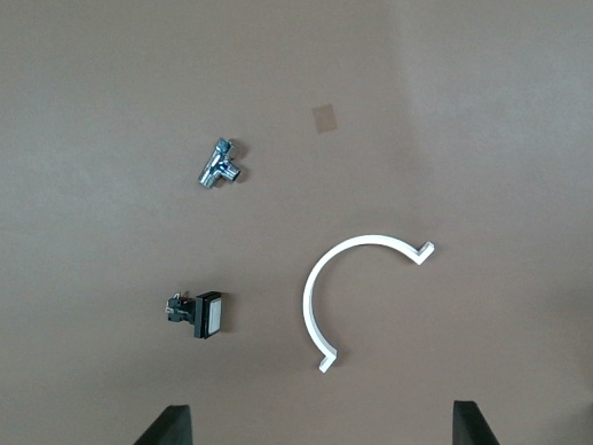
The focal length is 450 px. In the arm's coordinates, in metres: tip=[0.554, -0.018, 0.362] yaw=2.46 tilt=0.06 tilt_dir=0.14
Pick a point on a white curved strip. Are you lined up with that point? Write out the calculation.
White curved strip: pixel (416, 256)
Where the gripper would land: (356, 256)
Error right in the image ≈ 0.068 m
Error up in the image ≈ 0.001 m
Image right, in the arm's axes = (cos(yaw), sin(yaw)) = (cos(2.46), sin(2.46)) = (-0.777, 0.630)
Image up, in the arm's axes = (-sin(yaw), cos(yaw)) = (-0.630, -0.777)
Move = error right × image right + error up × image up = 0.068 × (-0.777, 0.630) + 0.001 × (-0.630, -0.777) = (-0.053, 0.042) m
New position = tip + move = (0.554, -0.018) + (-0.053, 0.042) = (0.501, 0.024) m
Length of the move = √((-0.053)² + 0.042²) = 0.068 m
Lined up (within 0.02 m)? 0.068 ≥ 0.02, so no
